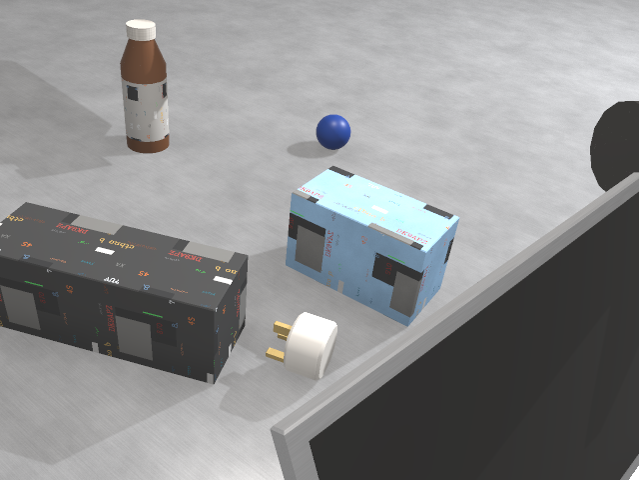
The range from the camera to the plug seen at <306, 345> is 0.451 m.
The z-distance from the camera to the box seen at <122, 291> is 0.431 m.
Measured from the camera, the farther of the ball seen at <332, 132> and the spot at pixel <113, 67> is the spot at pixel <113, 67>.
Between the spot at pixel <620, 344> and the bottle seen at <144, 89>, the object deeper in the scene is the bottle seen at <144, 89>.
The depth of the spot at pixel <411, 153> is 0.795 m.
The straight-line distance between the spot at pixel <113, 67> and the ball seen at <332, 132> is 0.382 m.
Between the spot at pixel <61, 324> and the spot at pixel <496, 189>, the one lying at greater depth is the spot at pixel <496, 189>.
